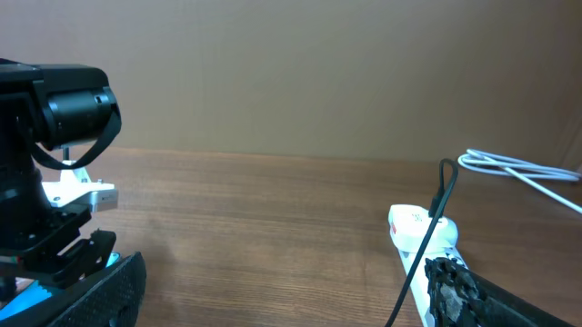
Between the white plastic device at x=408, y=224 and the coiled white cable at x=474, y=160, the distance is 375 millimeters.
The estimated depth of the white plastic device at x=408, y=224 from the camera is 337 millimeters.
